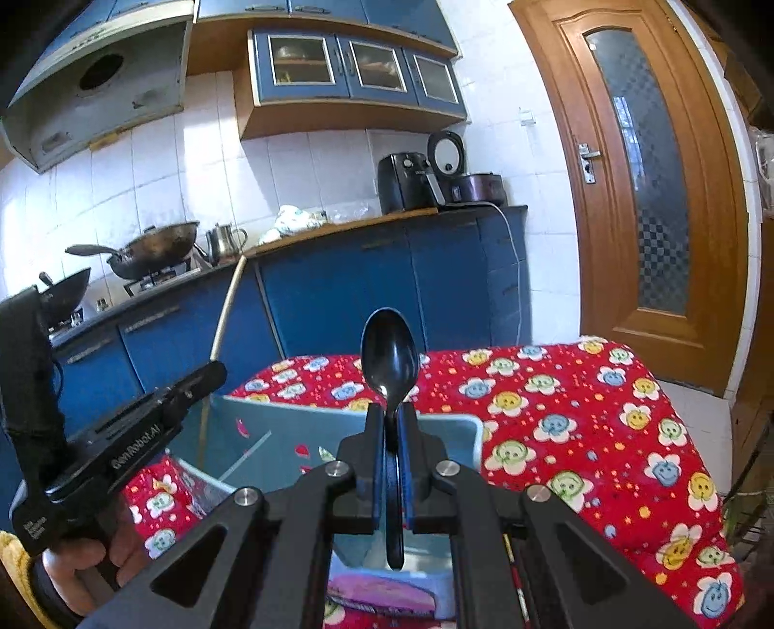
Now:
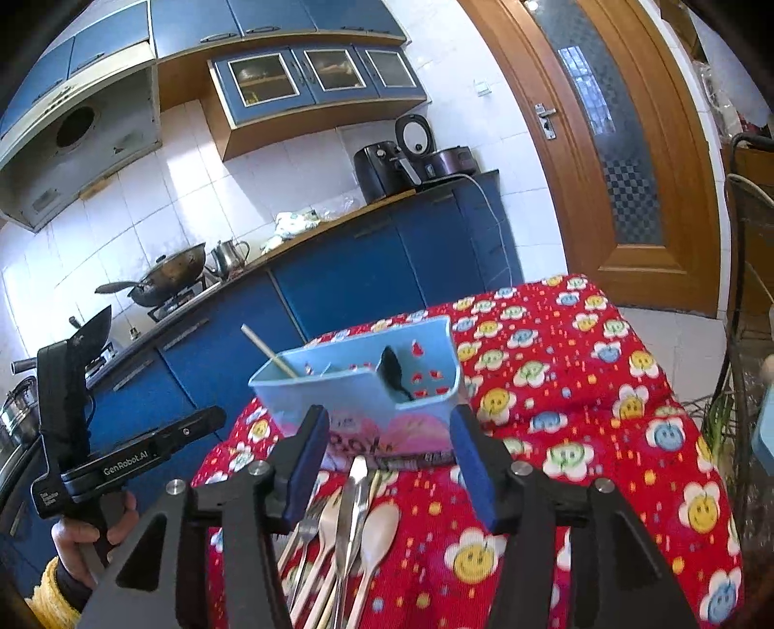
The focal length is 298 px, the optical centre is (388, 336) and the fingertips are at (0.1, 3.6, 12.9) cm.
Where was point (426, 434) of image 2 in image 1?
[397, 596]
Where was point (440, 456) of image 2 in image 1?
[413, 612]
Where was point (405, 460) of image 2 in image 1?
[357, 603]
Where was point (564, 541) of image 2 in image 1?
out of view
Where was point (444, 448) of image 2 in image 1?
[421, 609]
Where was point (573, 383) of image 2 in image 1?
[620, 517]
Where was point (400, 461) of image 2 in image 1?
[349, 602]
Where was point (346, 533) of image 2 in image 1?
out of view
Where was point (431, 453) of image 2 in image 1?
[398, 608]
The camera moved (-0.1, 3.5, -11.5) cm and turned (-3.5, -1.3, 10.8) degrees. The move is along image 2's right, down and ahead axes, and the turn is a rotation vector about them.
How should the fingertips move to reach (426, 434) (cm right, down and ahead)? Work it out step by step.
In image 1: (397, 596)
Lens distortion: too large to triangulate
Estimated depth ≈ 21.9 cm
Right of the camera ≈ 3.0 cm
Down from the camera ≈ 7.6 cm
From the fingertips = (right, down, depth) - fingertips = (3.0, 7.6, 21.9) - (0.1, 3.6, 12.9) = (2.9, 4.0, 9.0) cm
Would closing now pinch that exact spot? no
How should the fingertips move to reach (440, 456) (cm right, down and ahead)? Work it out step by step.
In image 1: (413, 612)
Lens distortion: too large to triangulate
Estimated depth ≈ 22.8 cm
Right of the camera ≈ 4.3 cm
Down from the camera ≈ 9.9 cm
From the fingertips = (right, down, depth) - fingertips = (4.3, 9.9, 22.8) - (0.1, 3.6, 12.9) = (4.2, 6.3, 9.9) cm
Would closing now pinch that exact spot? no
